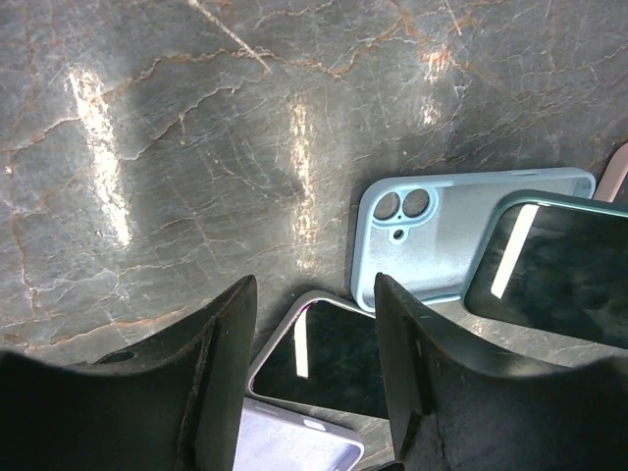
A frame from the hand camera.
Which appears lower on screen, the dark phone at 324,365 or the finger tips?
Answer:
The dark phone at 324,365.
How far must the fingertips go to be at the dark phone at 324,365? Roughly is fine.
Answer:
9 cm.
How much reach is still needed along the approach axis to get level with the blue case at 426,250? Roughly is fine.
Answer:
5 cm.
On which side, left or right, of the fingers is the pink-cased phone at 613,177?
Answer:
Right.
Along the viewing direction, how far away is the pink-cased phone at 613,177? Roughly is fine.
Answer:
24 cm.
